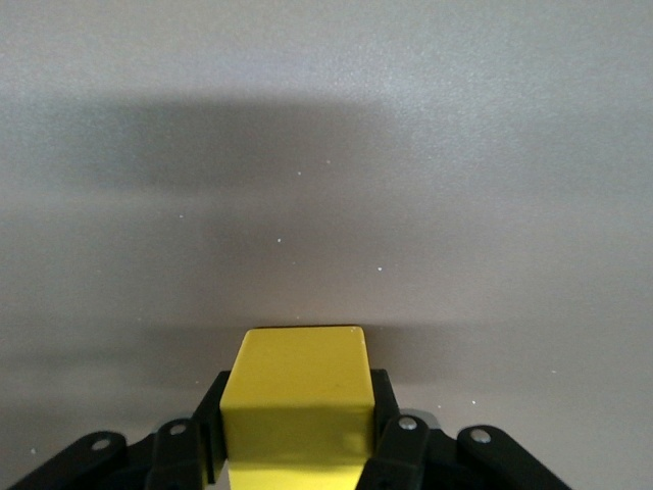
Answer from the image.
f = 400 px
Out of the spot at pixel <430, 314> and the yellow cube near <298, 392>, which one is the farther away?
spot at pixel <430, 314>
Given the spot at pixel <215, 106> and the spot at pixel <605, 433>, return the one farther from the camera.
spot at pixel <605, 433>
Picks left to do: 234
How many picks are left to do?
234 picks
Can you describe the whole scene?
A black gripper with visible metal screws reaches in from the bottom edge, with a yellow block between its fingers. Behind it is a smooth grey surface with soft, blurry shadows and a few tiny pale specks.
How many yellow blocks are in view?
There is one yellow block.
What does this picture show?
A yellow block sits between the black fingers of a gripper, in front of a plain grey surface.
